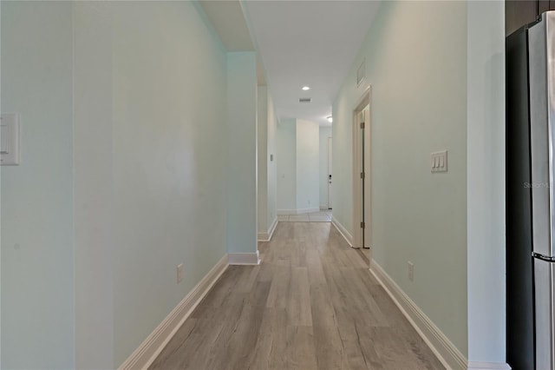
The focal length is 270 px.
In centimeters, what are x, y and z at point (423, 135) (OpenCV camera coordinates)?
(93, -31, 173)

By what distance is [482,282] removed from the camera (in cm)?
128

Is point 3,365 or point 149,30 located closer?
point 3,365

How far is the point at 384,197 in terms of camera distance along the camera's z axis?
253 centimetres

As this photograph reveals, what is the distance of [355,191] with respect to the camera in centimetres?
404

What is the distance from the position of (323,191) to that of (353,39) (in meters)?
6.38

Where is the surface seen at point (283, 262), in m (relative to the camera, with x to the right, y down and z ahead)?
(0.07, 0.95, 3.31)

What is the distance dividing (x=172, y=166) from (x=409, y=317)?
1931mm

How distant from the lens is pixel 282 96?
5.50 m

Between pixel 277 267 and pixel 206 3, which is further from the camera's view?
pixel 277 267

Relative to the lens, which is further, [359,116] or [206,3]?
[359,116]

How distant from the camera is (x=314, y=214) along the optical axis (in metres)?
7.84

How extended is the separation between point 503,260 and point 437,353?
65 centimetres

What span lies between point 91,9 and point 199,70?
1753 millimetres

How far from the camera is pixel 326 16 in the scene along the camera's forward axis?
2760 millimetres

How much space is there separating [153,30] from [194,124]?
78 cm

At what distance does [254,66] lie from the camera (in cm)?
322

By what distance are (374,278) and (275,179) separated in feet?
10.9

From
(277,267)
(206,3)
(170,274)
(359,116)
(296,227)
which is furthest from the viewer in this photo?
(296,227)

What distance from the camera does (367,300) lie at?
222 centimetres

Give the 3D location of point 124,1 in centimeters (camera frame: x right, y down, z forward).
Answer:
(-71, -85, 125)

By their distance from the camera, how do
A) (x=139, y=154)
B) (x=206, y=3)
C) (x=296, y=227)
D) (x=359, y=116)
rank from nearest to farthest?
(x=139, y=154), (x=206, y=3), (x=359, y=116), (x=296, y=227)

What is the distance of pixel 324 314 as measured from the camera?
1987mm
